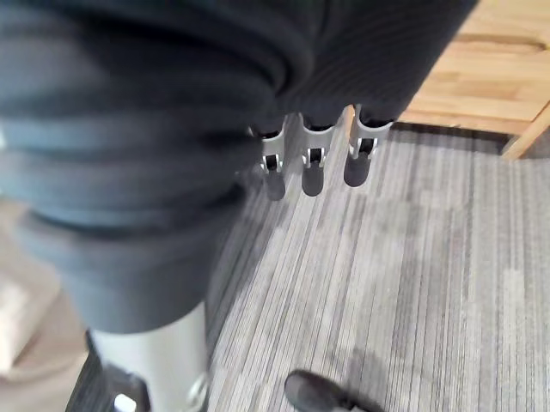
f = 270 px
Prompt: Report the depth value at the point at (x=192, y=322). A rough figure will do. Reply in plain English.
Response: The point at (x=192, y=322) lies at roughly 8 centimeters from the camera.

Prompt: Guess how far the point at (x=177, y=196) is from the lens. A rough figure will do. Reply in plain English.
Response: The camera sees the point at (x=177, y=196) at a depth of 6 centimeters.

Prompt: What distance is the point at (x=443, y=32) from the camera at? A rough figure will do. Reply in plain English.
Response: The point at (x=443, y=32) is at a depth of 7 centimeters.

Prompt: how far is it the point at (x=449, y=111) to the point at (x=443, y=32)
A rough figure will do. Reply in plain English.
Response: From the point at (x=449, y=111) to the point at (x=443, y=32) it is 80 centimeters.

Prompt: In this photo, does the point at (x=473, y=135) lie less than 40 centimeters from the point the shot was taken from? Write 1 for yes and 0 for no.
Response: 0

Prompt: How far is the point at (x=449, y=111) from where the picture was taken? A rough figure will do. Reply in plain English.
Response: The estimated depth of the point at (x=449, y=111) from the camera is 70 centimeters.

